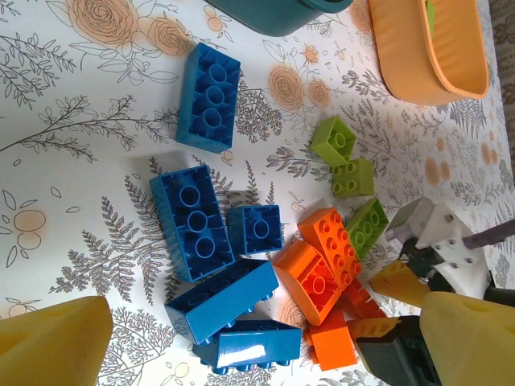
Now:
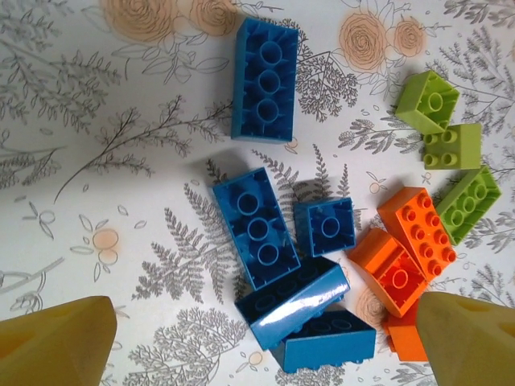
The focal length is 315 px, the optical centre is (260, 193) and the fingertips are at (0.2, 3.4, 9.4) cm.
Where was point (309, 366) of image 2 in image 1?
[240, 365]
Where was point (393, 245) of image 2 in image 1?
[312, 253]
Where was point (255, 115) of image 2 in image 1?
[201, 119]
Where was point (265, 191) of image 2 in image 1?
[205, 187]
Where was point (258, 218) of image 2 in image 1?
[198, 211]
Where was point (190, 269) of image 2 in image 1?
[121, 264]
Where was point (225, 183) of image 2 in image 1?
[170, 173]
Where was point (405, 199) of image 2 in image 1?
[320, 215]
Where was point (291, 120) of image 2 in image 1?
[231, 131]
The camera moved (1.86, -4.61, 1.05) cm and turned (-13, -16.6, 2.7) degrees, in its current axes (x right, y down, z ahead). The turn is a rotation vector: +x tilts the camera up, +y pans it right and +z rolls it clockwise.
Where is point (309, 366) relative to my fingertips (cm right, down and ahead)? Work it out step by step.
Match in image 1: (240, 365)
Lens distortion: small
Without the rotation = (240, 365) rotated by (13, 16.6, -2.7) degrees = (337, 283)
Shift in y = 283 - 366 = -83 px
Pixels from centre = 283 - 193 = 90 px
Depth = (focal length × move down - pixels from centre × move ahead) / shift = (315 × (-4.61) - 90 × 1.05) / (-83) = (-1452.15 - 94.5) / (-83) = -1546.65 / (-83) = 18.6 cm
Right of the camera = (x - centre x) × depth / focal length = (309 - 260) × 18.6 / 315 = 2.9 cm
Down from the camera = (y - centre y) × depth / focal length = (366 - 193) × 18.6 / 315 = 10.2 cm
Offset = (right, down, depth) - fingertips = (2.9, 10.2, 18.6) - (0.2, 3.4, 9.4) = (2.7, 6.8, 9.2) cm
Between the fingers? no
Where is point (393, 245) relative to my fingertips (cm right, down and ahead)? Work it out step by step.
Match in image 1: (312, 253)
Lens distortion: small
Without the rotation = (312, 253) rotated by (13, 16.6, -2.7) degrees = (413, 178)
Shift in y = 178 - 245 = -67 px
Pixels from centre = 178 - 193 = -15 px
Depth = (focal length × move down - pixels from centre × move ahead) / shift = (315 × (-4.61) - (-15) × 1.05) / (-67) = (-1452.15 - (-15.75)) / (-67) = -1436.4 / (-67) = 21.4 cm
Right of the camera = (x - centre x) × depth / focal length = (393 - 260) × 21.4 / 315 = 9.0 cm
Down from the camera = (y - centre y) × depth / focal length = (245 - 193) × 21.4 / 315 = 3.5 cm
Offset = (right, down, depth) - fingertips = (9.0, 3.5, 21.4) - (0.2, 3.4, 9.4) = (8.8, 0.1, 12.0) cm
Between the fingers? no
